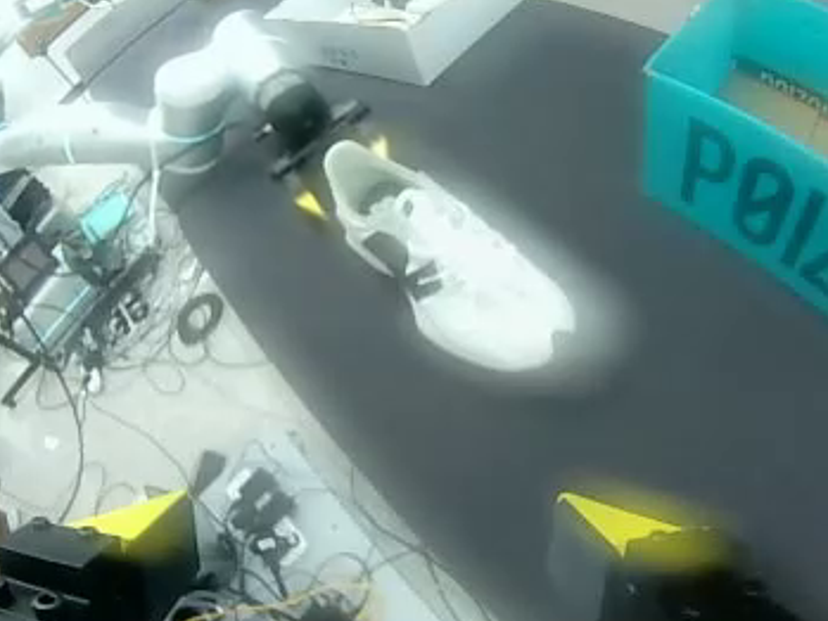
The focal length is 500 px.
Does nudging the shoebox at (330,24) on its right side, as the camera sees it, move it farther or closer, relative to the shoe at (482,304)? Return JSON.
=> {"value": "farther"}
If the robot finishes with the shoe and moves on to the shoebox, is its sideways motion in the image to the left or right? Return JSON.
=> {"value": "left"}
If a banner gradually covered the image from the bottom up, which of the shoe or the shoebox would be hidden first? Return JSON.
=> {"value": "the shoe"}
